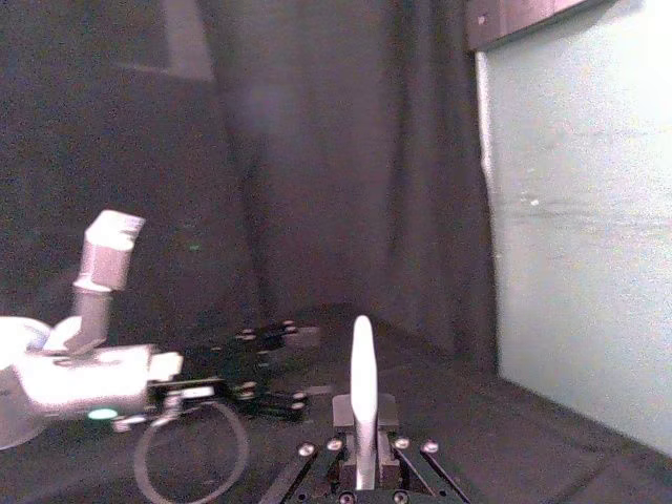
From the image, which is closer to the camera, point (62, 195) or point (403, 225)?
point (62, 195)

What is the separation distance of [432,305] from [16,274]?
773 mm

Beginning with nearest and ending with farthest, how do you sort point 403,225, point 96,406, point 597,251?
point 96,406 → point 597,251 → point 403,225

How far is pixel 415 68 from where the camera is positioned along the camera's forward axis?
2.606 ft

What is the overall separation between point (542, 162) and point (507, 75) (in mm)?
175

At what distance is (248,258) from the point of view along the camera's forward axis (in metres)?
0.809

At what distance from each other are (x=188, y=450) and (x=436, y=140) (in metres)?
0.677

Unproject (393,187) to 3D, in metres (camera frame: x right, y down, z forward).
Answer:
(0.116, -0.132, 0.837)

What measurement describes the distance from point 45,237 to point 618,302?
37.38 inches

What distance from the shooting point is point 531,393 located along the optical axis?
1.539 feet

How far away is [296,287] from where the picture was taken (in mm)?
858

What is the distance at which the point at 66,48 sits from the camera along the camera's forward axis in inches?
25.58

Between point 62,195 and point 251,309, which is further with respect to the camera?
point 251,309

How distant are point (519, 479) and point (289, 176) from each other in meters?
0.617

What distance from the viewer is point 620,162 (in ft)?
2.029

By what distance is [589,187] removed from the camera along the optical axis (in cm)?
66.5

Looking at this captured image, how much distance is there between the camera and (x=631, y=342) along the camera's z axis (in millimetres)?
651

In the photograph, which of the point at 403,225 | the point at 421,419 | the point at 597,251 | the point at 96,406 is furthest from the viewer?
the point at 403,225

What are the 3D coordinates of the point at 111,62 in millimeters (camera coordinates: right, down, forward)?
(-366, -312, 671)

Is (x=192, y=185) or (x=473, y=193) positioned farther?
(x=473, y=193)

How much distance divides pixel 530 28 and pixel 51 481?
894 millimetres

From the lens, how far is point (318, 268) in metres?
0.861

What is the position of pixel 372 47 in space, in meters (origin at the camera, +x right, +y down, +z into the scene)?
(0.069, -0.389, 0.779)
